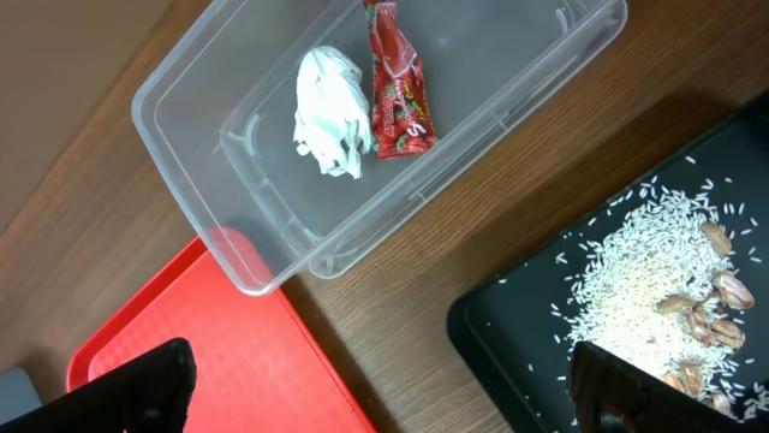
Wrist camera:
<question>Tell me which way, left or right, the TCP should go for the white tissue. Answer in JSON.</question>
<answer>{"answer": "left"}</answer>
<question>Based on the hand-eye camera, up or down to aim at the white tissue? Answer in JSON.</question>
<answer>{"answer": "up"}</answer>
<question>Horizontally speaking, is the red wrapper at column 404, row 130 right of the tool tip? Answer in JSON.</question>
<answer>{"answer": true}</answer>
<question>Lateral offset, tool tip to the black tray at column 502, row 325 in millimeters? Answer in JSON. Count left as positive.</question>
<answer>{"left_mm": -95}</answer>
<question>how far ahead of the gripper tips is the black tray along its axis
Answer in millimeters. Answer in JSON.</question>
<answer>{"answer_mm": 171}</answer>
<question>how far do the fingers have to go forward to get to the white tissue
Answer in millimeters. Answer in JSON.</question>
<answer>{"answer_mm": 255}</answer>
